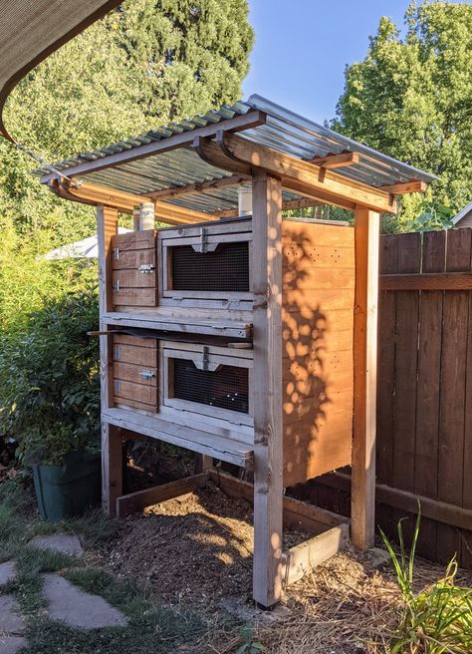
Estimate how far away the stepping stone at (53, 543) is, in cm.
328.5
